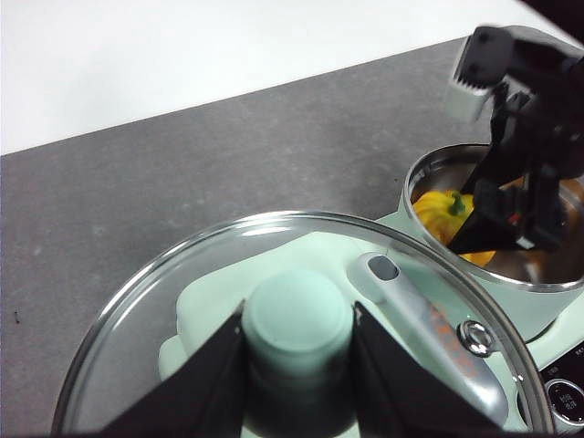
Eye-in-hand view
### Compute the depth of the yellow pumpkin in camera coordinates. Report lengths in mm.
345

